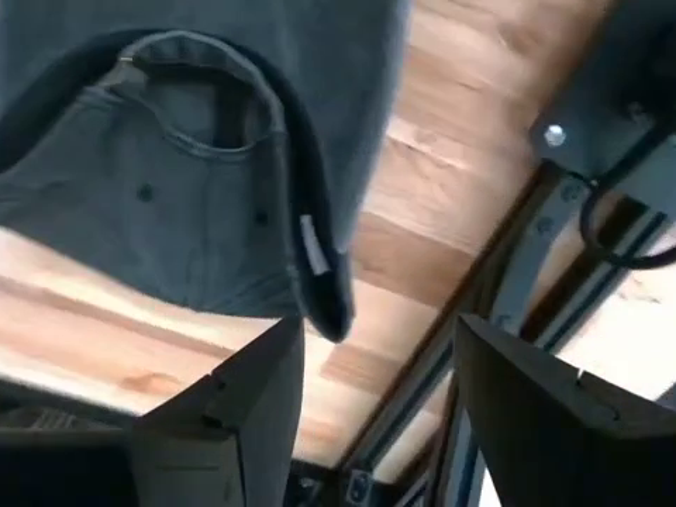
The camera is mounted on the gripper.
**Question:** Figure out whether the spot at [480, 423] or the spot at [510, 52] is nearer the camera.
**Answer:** The spot at [480, 423] is closer to the camera.

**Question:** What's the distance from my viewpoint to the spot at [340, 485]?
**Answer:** It's about 0.366 m away.

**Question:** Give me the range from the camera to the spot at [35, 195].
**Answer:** Looks like 0.215 m.

